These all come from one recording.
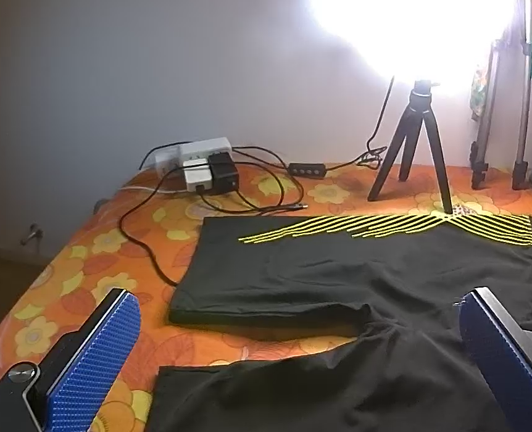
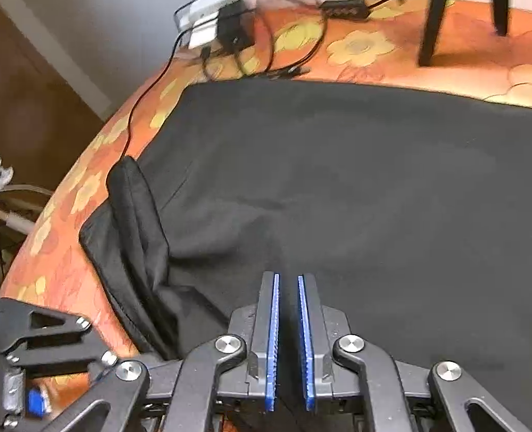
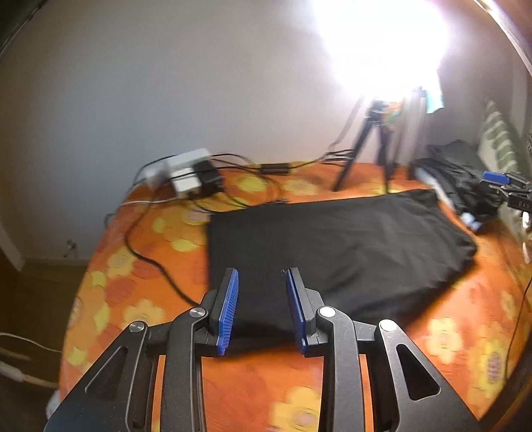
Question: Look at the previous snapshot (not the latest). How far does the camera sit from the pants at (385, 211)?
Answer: 5.2 in.

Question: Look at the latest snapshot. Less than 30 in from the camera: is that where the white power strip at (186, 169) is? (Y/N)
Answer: Y.

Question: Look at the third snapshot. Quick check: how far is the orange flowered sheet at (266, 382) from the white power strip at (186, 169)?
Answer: 14.7 in.

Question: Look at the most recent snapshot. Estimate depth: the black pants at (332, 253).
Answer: 10.4 in.

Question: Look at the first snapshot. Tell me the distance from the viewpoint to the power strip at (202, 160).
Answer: 25.8 in.

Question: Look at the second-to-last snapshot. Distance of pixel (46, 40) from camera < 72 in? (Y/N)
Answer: Y.

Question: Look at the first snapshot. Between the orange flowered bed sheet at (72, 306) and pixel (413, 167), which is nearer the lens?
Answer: The orange flowered bed sheet at (72, 306).

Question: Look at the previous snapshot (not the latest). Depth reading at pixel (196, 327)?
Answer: 6.3 in.

